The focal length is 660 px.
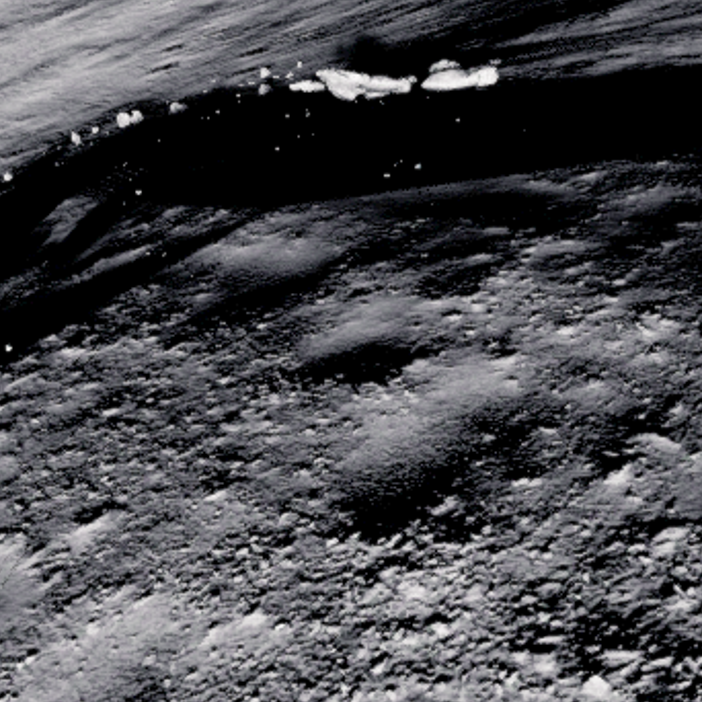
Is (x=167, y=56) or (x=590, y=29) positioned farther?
(x=167, y=56)

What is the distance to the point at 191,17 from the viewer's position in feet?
119

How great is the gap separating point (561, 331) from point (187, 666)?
230 cm

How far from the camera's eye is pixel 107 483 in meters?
3.37

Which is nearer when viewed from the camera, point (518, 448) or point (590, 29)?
point (518, 448)

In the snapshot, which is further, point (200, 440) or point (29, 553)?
point (200, 440)

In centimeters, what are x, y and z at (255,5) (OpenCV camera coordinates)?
(-394, -1568, 3389)

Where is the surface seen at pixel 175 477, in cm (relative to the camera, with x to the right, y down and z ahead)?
(-80, 62, 327)

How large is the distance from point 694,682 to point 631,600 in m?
0.33

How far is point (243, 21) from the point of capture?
3216 centimetres

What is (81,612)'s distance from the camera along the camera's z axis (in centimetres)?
277

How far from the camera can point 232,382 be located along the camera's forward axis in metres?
3.78

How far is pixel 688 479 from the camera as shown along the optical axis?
236 centimetres

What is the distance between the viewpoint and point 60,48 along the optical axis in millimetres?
39895

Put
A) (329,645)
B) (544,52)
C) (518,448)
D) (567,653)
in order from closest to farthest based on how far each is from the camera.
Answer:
(567,653) → (329,645) → (518,448) → (544,52)

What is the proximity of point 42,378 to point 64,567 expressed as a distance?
168 cm

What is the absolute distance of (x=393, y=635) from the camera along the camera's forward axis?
7.36ft

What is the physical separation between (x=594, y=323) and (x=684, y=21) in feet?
38.1

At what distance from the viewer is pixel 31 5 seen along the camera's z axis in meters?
52.2

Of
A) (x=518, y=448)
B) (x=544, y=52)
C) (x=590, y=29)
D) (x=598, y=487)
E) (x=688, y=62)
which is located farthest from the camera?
(x=590, y=29)

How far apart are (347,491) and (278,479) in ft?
1.20

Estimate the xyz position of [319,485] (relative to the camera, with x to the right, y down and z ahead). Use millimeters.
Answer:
(-124, 611, 2939)

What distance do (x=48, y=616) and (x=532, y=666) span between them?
1.97 metres
